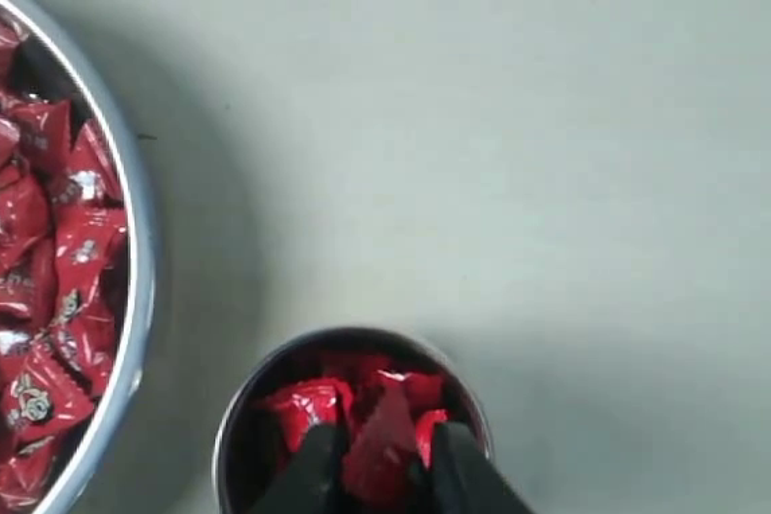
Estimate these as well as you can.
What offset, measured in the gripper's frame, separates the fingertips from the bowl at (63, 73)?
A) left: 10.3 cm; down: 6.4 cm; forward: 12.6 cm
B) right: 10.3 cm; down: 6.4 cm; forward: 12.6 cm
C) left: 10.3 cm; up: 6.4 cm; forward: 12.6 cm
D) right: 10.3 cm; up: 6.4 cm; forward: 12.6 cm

C)

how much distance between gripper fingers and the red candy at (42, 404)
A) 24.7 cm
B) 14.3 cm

B)

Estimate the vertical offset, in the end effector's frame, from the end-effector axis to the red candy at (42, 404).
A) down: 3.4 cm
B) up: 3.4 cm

A)

